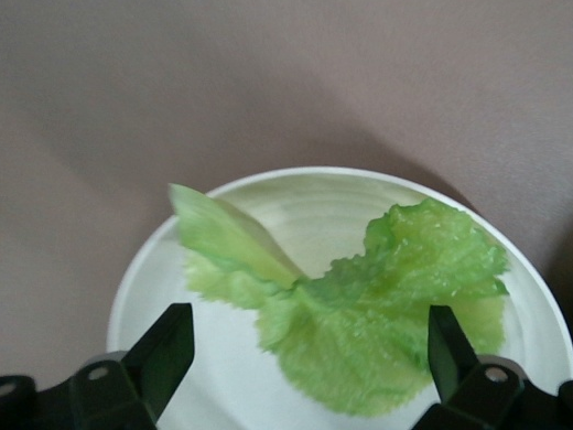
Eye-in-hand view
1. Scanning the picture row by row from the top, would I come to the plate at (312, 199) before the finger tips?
yes
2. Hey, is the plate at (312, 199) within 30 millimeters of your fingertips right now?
no
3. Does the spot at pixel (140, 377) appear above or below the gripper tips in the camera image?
below
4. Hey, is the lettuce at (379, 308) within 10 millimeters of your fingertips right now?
no
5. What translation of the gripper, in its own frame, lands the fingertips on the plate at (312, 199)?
left: 1 millimeter, up: 46 millimeters, forward: 36 millimeters
